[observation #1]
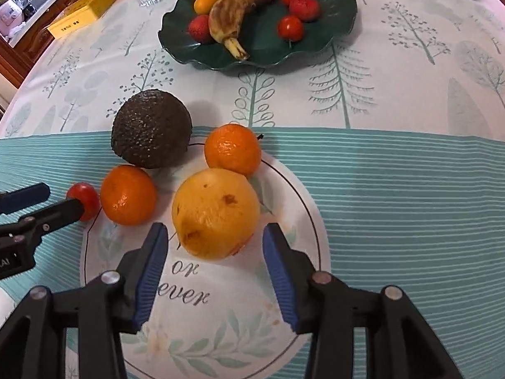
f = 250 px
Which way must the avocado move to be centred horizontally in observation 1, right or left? Right
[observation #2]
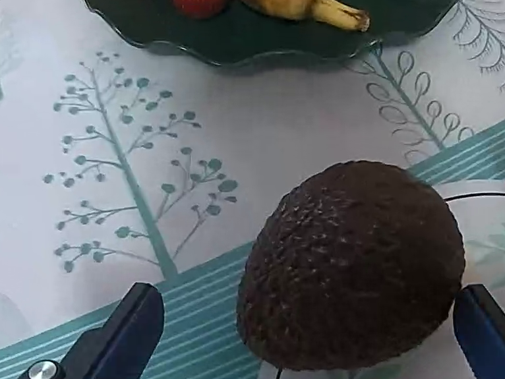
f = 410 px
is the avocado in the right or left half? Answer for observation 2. Right
